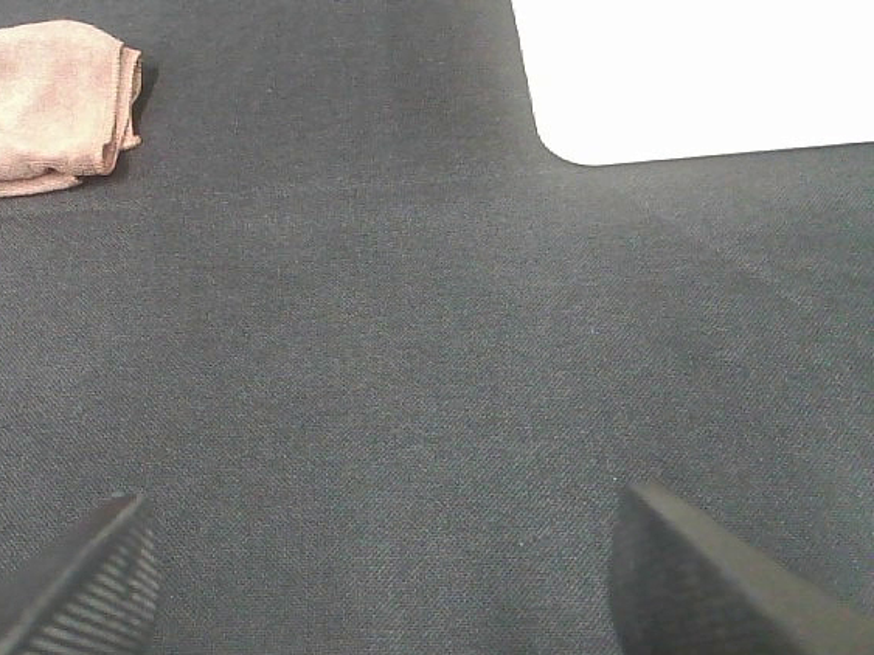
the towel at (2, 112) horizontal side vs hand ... Left.
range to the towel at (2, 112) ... 466 mm.
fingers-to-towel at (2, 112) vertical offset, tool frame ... 35 mm up.
